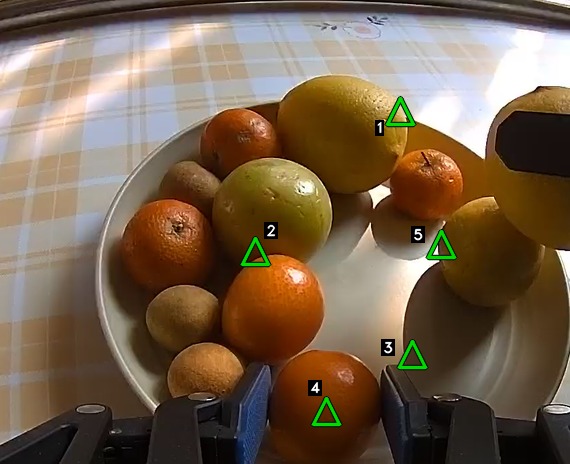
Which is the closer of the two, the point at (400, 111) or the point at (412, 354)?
The point at (412, 354).

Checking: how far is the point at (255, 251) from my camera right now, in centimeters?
About 19 cm.

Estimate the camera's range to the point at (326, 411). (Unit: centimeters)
About 13 cm.

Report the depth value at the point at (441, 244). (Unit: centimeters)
About 21 cm.

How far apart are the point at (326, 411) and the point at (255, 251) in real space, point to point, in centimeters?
About 8 cm.

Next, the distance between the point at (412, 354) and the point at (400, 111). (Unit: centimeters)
About 11 cm.

